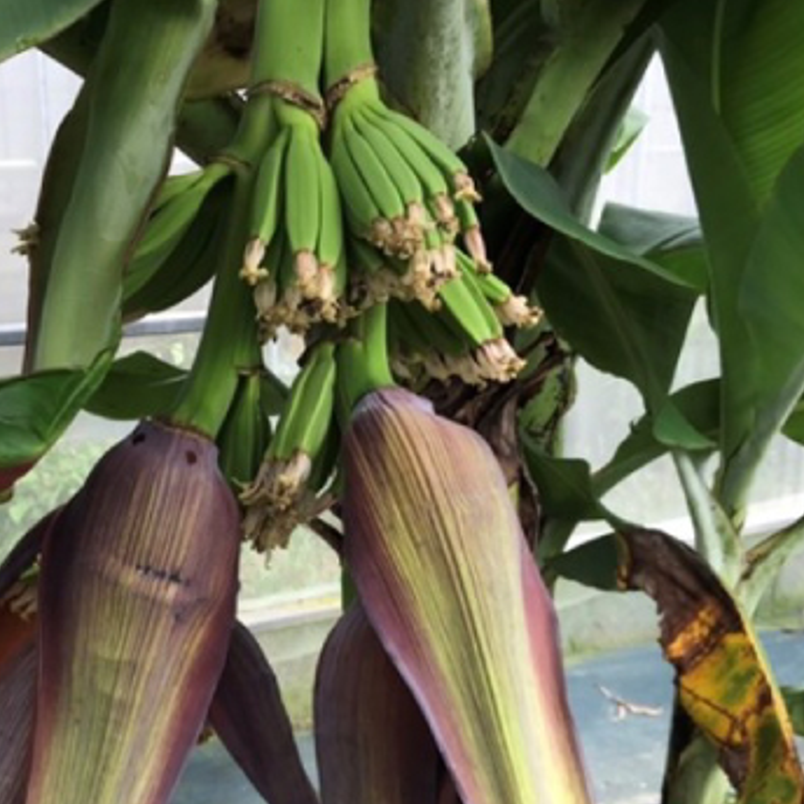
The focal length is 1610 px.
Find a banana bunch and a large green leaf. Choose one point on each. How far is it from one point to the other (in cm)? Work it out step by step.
Banana bunch: pixel (295, 230), depth ≈ 96.1 cm
Large green leaf: pixel (744, 106), depth ≈ 162.1 cm
Offset in the image plane ≈ 45.6 cm
Depth offset = 162.1 - 96.1 = 66.0 cm
Total distance = sqrt(offset in the image plane^2 + depth offset^2) = sqrt(45.6^2 + 66.0^2) = 80.2 cm
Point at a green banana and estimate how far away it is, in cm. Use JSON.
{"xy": [293, 456], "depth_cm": 98.1}
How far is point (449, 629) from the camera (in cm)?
89.8
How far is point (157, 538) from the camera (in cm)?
91.3
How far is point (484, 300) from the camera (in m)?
1.027
